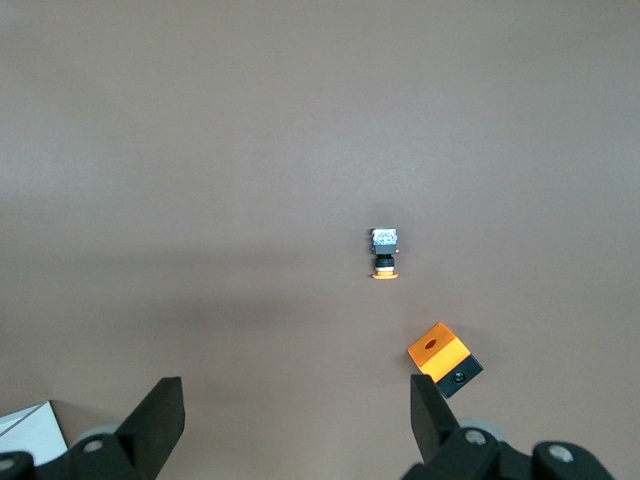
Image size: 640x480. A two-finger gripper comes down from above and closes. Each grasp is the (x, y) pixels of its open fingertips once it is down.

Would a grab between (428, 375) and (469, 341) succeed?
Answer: Yes

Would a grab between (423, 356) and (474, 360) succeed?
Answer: No

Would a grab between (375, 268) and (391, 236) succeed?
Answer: No

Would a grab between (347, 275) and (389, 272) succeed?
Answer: No

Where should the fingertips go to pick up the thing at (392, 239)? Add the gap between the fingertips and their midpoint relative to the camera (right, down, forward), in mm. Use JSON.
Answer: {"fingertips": [[365, 253], [400, 252]], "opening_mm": 55, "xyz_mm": [94, 17, 600]}

